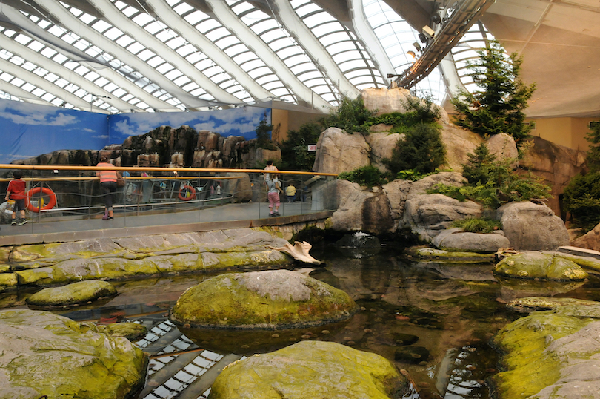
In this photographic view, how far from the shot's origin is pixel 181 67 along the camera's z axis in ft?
103

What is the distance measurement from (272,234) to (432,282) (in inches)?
187

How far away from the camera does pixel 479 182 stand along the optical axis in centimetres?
1454

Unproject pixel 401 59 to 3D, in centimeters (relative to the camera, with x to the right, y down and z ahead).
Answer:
(644, -890, 2731)

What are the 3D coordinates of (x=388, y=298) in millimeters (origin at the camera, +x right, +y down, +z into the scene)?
(1470, 1642, 7117)

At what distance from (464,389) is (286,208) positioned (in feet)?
29.2

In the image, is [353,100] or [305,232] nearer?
[305,232]

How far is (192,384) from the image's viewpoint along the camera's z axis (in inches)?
156

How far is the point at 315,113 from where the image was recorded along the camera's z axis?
85.1 ft

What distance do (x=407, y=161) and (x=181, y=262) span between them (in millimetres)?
10465

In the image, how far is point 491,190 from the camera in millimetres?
13672

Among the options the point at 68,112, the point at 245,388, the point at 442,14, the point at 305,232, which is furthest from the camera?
the point at 68,112

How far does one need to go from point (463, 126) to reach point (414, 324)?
14.7 meters

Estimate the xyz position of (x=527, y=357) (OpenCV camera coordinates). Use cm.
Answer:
(215, 149, 404)

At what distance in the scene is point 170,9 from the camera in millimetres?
25750

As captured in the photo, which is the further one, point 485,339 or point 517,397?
point 485,339

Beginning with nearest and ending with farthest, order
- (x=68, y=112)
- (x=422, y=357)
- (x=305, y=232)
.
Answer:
(x=422, y=357) < (x=305, y=232) < (x=68, y=112)

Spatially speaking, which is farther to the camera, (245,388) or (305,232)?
(305,232)

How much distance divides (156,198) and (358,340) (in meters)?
6.45

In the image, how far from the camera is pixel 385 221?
14.9 m

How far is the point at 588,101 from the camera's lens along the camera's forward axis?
70.0 ft

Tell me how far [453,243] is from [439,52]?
948 cm

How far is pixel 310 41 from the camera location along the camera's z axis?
27188 mm
